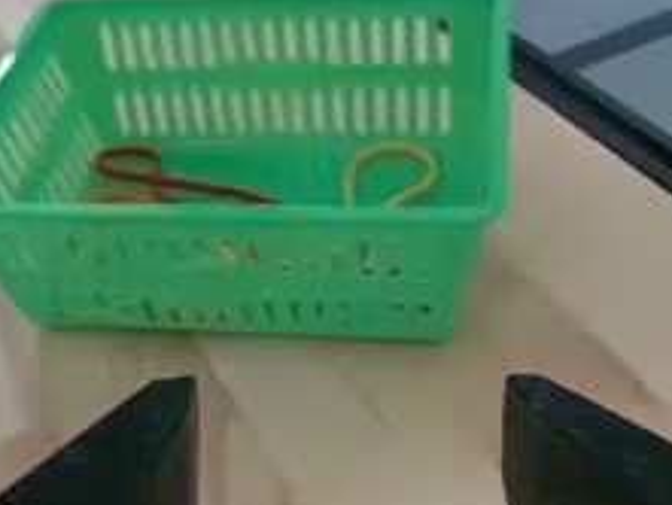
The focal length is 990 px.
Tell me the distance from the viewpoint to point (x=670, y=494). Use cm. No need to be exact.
8 cm
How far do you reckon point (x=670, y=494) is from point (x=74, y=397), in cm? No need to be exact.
22 cm
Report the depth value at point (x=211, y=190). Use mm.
332 mm
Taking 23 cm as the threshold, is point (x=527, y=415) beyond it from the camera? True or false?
false
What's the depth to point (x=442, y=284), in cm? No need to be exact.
25 cm
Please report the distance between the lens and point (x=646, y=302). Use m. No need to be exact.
0.28 m
